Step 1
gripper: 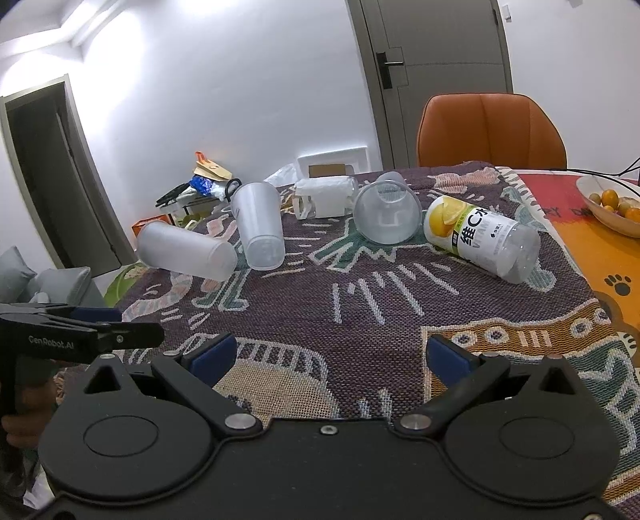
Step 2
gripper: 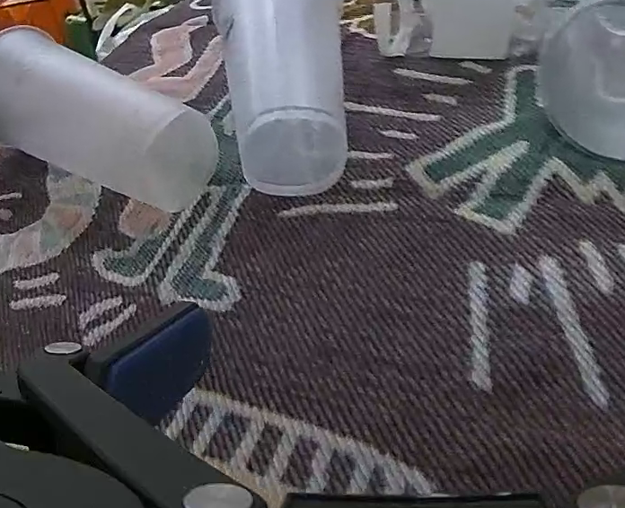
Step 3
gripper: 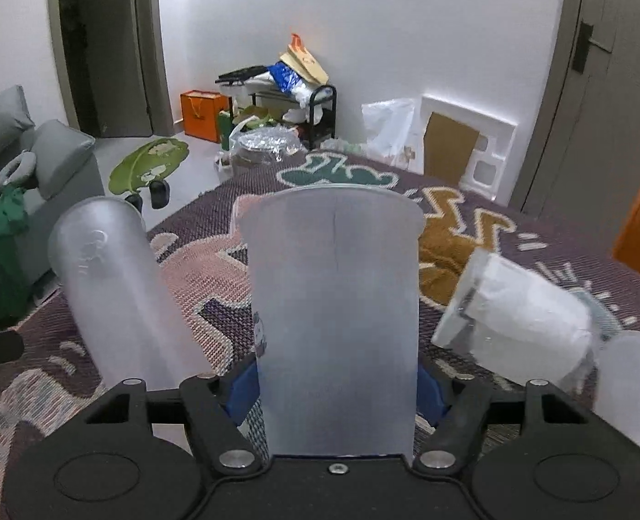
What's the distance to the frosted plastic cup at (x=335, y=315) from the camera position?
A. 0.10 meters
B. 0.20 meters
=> A
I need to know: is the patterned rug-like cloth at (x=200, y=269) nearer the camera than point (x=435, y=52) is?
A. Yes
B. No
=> A
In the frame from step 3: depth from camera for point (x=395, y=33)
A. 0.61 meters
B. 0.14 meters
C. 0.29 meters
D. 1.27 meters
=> D
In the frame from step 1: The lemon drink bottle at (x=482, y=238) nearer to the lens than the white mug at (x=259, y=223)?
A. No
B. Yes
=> B
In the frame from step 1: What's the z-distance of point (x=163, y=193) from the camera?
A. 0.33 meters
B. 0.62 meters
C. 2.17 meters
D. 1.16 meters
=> C
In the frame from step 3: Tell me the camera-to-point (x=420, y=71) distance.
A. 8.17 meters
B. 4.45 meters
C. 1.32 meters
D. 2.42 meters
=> C
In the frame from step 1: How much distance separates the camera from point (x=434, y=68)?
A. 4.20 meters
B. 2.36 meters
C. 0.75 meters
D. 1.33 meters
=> D
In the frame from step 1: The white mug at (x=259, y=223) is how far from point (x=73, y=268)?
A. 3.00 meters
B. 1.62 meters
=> B
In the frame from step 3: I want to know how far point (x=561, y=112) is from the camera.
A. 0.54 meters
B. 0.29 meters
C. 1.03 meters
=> C
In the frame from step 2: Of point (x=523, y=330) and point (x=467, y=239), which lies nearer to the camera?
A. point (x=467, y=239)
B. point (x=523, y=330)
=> B
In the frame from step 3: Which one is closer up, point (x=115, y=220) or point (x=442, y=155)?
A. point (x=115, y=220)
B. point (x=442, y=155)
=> A
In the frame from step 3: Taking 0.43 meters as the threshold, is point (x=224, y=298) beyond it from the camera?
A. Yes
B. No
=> B
